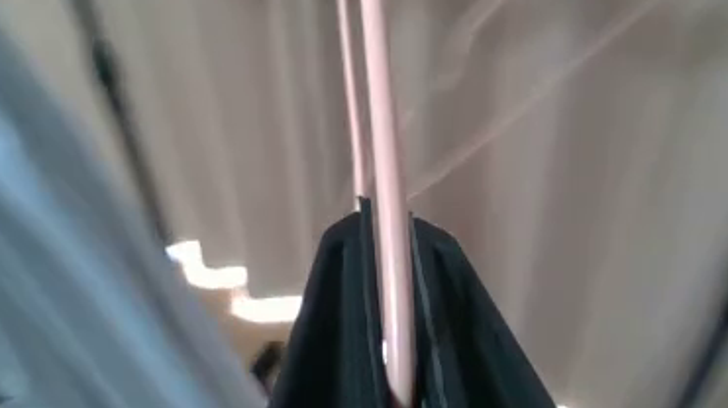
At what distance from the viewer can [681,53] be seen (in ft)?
2.014

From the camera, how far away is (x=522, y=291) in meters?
0.938

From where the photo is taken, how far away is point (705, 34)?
1.947ft

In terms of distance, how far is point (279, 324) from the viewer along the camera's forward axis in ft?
4.309

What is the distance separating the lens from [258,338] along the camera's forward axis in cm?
130.8

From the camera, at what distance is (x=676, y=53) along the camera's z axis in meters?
0.617

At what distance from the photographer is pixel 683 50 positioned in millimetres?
610

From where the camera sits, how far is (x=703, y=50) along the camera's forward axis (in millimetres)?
602
